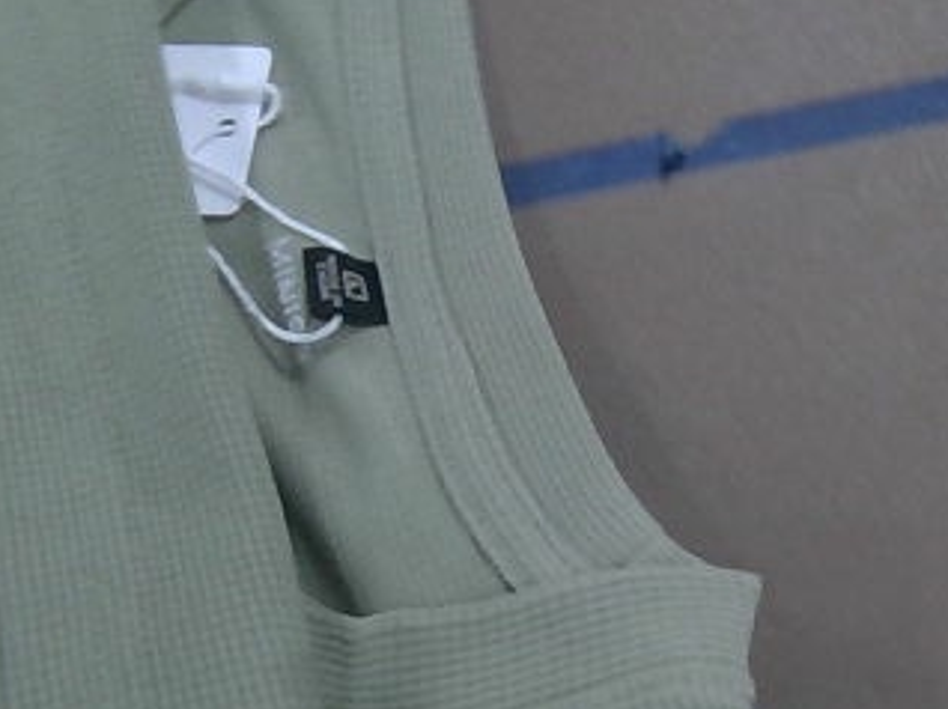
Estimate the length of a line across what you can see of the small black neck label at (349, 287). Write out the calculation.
Actual size ≈ 1.3 cm
Edge pixels: (305, 287), (380, 287)
Size in pixels = 380 - 305 = 75 px
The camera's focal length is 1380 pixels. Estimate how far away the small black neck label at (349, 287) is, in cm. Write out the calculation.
Distance = focal length · actual size / size in pixels = 1380 · 1.3 / 75 = 23.9 cm
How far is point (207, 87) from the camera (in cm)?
26.4
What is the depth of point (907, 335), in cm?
24.1
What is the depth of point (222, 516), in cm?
21.7
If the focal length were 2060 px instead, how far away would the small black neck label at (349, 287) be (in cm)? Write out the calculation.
Distance = focal length · actual size / size in pixels = 2060 · 1.3 / 75 = 35.7 cm
